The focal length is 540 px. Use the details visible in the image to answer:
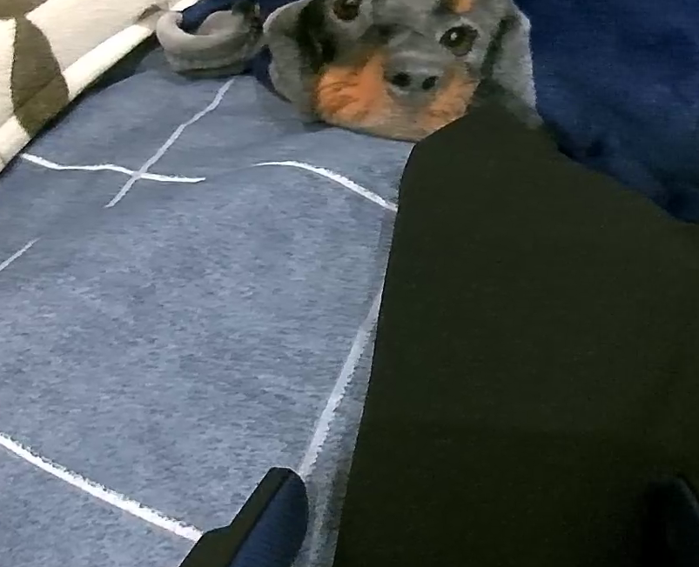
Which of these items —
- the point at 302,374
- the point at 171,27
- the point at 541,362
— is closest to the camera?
the point at 541,362

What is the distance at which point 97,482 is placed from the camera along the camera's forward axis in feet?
0.40

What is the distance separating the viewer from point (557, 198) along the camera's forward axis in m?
0.16

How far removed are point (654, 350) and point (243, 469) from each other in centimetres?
10.9

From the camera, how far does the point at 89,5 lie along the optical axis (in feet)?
0.80

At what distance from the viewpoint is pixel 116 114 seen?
0.24m

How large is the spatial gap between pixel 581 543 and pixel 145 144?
0.22m

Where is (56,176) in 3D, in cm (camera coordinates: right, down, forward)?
(-13.3, -4.9, 21.2)

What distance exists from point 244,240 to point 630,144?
148 millimetres

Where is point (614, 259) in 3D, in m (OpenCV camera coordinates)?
(0.075, -0.008, 0.140)

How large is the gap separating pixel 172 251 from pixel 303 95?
0.09m

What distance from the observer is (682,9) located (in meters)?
0.16

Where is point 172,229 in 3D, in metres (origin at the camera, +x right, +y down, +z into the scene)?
(-0.063, -0.019, 0.181)

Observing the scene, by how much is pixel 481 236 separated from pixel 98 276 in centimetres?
12.4

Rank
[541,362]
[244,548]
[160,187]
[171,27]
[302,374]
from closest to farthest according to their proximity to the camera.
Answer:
[244,548] < [541,362] < [302,374] < [160,187] < [171,27]

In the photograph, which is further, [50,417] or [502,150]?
[502,150]

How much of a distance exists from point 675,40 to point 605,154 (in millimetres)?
56

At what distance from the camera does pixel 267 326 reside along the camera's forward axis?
15.5 centimetres

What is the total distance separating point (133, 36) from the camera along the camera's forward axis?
27.2cm

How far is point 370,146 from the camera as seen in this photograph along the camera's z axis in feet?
0.70

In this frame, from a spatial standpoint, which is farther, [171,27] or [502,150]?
[171,27]

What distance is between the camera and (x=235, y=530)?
3.52 inches

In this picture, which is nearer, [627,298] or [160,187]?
[627,298]
